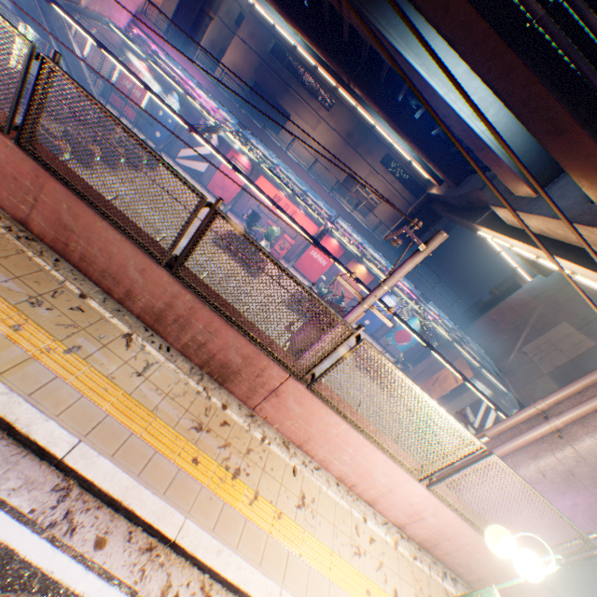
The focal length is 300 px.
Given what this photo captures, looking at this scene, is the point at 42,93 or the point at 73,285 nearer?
the point at 42,93

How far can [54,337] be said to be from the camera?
361 cm

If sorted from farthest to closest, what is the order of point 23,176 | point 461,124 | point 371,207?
point 371,207, point 461,124, point 23,176

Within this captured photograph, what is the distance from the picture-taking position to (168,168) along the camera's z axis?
362 cm

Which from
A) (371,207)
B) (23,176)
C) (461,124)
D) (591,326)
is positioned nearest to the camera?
(23,176)

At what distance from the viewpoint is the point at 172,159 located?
26516 mm

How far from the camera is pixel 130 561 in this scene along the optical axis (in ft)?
9.37

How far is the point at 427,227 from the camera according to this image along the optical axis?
33438mm

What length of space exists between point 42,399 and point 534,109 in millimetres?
11933

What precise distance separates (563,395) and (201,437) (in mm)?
7433

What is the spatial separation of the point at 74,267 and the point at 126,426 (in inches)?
101

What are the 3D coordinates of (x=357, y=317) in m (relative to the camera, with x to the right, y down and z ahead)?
(1.26, 0.41, 6.34)

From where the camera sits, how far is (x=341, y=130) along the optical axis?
136 ft

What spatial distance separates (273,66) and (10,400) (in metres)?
49.3

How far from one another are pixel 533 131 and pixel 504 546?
1067 cm

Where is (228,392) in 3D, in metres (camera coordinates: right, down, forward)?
(-1.12, 1.49, 4.75)

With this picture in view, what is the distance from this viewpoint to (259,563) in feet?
11.2

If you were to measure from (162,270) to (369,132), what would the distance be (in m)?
44.5

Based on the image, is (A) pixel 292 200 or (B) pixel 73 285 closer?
(B) pixel 73 285

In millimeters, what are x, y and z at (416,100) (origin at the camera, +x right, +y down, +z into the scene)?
(7894, -13260, 19969)

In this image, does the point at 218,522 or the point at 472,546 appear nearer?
the point at 218,522

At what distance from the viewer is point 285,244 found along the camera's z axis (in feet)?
87.4

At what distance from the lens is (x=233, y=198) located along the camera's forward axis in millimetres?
26734
